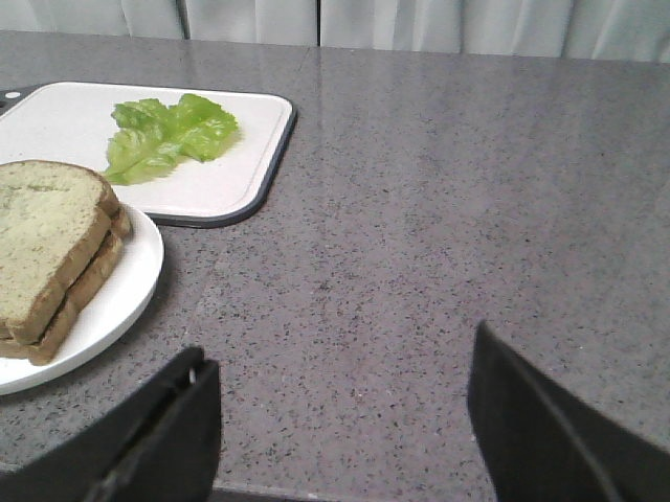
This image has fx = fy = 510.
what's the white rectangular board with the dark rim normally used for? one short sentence It's normally used as a surface for cutting food.
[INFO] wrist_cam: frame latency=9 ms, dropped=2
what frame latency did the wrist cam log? 9 ms
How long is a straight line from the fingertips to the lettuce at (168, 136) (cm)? ~43.9 cm
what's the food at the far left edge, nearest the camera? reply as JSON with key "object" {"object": "sliced bread"}
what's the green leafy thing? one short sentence It's a piece of lettuce.
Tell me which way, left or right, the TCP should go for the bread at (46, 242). Left
